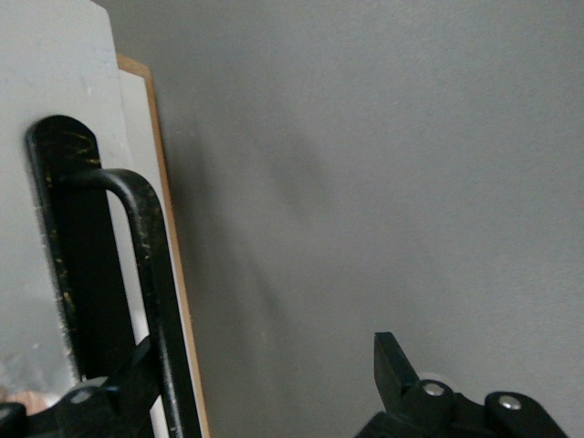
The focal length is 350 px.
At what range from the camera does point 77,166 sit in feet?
0.49

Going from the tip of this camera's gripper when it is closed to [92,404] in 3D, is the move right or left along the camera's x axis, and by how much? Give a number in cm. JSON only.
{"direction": "left", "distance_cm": 4.7}

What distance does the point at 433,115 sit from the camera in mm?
236

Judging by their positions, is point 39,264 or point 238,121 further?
point 238,121

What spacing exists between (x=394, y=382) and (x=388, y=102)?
0.612ft

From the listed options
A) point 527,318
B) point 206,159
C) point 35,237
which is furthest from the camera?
point 206,159

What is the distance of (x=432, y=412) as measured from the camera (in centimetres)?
9.5

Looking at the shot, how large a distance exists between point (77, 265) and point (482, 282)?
245 millimetres

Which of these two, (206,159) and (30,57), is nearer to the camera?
(30,57)

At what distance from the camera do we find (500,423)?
0.296ft

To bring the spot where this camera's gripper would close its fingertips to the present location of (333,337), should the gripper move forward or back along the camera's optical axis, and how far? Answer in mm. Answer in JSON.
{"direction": "forward", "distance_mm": 120}

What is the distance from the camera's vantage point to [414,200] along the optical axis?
9.82 inches

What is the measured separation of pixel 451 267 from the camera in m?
0.25

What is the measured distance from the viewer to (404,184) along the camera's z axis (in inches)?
9.83

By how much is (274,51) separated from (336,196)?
4.54 inches

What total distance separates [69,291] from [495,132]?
0.829 feet

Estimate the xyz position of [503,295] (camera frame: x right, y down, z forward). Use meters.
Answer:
(0.145, 0.050, 0.244)

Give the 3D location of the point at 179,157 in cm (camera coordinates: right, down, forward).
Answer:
(-9.6, -5.4, 29.4)

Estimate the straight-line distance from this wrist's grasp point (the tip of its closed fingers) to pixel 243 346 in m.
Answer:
0.16

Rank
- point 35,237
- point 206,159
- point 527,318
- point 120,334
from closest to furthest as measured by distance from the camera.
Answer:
1. point 35,237
2. point 120,334
3. point 527,318
4. point 206,159

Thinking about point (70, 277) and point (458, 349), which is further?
point (458, 349)

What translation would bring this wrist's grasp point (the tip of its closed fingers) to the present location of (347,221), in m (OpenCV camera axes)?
(0.050, -0.063, 0.101)

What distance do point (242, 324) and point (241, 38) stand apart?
9.02 inches

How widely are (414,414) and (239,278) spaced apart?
22.1 centimetres

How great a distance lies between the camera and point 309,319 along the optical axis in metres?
0.29

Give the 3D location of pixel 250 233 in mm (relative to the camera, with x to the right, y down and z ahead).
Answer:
(-36, 8, 288)

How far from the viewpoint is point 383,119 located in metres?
0.24
